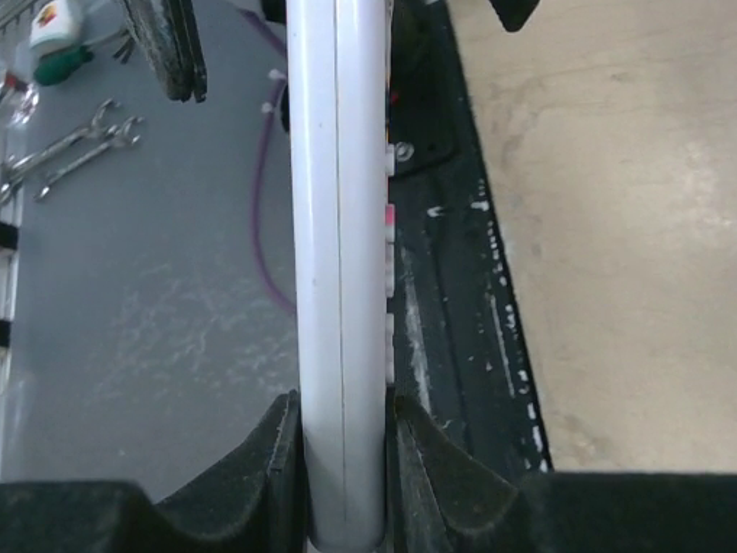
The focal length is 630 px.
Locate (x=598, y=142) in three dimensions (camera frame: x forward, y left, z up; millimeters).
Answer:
(374, -137, 80)

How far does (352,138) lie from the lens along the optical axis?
0.103 m

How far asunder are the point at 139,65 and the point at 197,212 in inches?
7.93

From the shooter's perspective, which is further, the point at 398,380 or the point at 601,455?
the point at 398,380

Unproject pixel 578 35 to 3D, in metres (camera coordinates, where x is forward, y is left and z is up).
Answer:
(0.397, -0.133, 0.153)

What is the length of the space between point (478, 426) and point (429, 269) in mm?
103

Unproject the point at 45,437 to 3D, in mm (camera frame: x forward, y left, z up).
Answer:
(566, 294, -147)

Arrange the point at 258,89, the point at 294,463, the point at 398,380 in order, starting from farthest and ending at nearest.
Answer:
1. the point at 258,89
2. the point at 398,380
3. the point at 294,463

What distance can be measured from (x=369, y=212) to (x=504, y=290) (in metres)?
0.287

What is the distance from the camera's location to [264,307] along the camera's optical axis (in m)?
0.467

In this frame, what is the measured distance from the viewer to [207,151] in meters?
0.540

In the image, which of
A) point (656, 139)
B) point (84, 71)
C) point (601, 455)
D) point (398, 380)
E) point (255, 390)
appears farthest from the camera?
point (84, 71)

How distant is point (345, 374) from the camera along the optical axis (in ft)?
0.374

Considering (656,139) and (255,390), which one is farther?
(255,390)

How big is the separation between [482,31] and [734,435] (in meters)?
0.296

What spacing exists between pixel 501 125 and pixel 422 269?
10.8cm

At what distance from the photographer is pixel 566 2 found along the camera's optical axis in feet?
1.333

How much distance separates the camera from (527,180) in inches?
15.44

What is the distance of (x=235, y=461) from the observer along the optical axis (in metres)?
0.090

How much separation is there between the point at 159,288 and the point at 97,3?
363 mm

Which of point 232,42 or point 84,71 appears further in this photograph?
point 84,71

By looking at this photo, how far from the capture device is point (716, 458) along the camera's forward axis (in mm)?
308

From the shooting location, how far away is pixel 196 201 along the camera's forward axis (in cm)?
53.3
